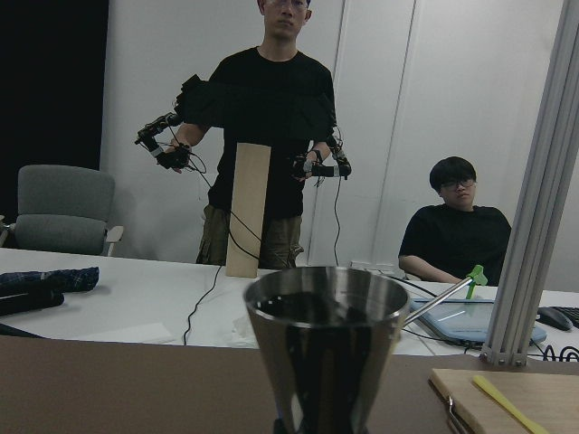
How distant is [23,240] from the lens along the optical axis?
2.01 metres

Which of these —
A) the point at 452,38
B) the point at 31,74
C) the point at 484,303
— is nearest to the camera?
the point at 484,303

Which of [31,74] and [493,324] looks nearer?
[493,324]

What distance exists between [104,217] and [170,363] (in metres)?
1.77

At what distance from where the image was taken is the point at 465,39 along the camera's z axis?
254.7cm

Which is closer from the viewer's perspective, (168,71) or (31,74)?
(31,74)

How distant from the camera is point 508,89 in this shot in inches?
105.30

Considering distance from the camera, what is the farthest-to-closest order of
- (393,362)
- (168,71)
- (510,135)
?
(510,135) → (168,71) → (393,362)

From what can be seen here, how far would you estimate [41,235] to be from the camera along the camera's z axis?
6.635ft

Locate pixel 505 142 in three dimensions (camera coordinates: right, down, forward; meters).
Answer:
(1.411, -0.505, 2.755)

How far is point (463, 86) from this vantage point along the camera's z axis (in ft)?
8.60

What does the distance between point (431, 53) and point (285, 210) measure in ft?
5.22

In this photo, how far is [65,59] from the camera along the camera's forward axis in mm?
2129

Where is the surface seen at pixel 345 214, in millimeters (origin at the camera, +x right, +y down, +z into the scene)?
(351, -29, 2676)

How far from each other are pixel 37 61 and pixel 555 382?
8.018ft

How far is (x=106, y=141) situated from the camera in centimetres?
236.0

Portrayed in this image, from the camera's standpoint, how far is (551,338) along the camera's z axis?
1.10 meters

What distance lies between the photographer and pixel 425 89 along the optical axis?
8.462 feet

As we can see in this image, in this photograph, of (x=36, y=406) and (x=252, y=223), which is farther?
(x=252, y=223)

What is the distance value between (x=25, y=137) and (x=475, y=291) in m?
2.22

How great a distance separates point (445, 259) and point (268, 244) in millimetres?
850

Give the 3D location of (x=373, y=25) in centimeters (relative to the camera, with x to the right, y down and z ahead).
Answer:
(48.2, -112.4, 243.8)

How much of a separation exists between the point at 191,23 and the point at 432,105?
1505 mm
